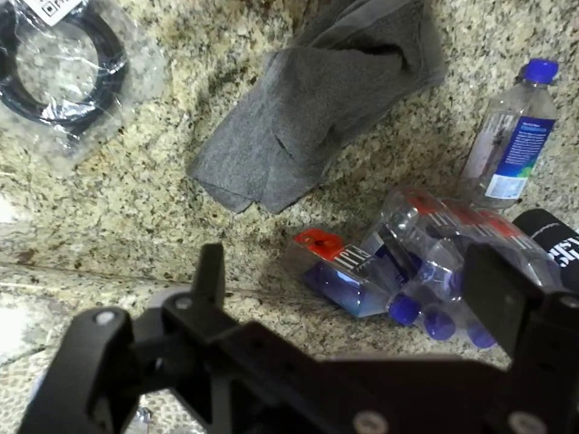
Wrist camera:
As the crow flies, the single bottle located at column 515, row 138 to the speckled stone counter located at column 159, row 157 is 16 inches.
The grey cloth located at column 303, row 114 and the speckled stone counter located at column 159, row 157 differ in depth, and the closer of them is the grey cloth.
Of the single bottle located at column 515, row 138 and the surface at column 82, row 110, the lower depth value goes to the surface at column 82, row 110.
Relative to the camera, the surface at column 420, row 361 sits at a depth of 4 inches.
From where the picture was taken, the surface at column 202, row 22 is about 17 inches away.
Measured from the camera, the surface at column 566, row 268 is 23 inches away.
